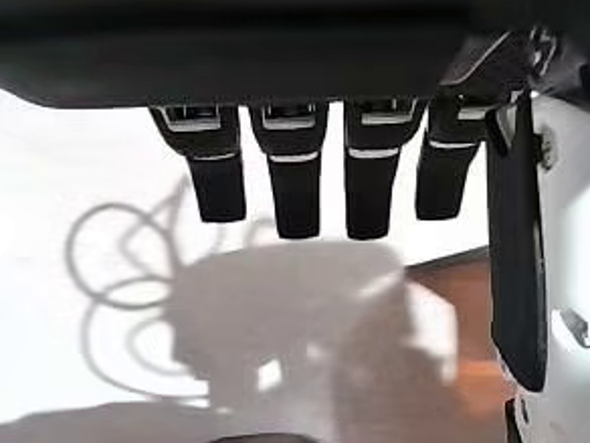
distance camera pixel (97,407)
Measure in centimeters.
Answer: Roughly 45.8 cm.
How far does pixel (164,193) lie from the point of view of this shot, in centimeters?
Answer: Approximately 51.4 cm.
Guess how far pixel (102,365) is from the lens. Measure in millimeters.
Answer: Somewhere near 467 mm.
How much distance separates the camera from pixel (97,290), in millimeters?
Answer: I'd estimate 482 mm.
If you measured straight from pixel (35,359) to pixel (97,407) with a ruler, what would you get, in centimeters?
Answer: They're about 5.5 cm apart.
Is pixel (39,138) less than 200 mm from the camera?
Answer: No
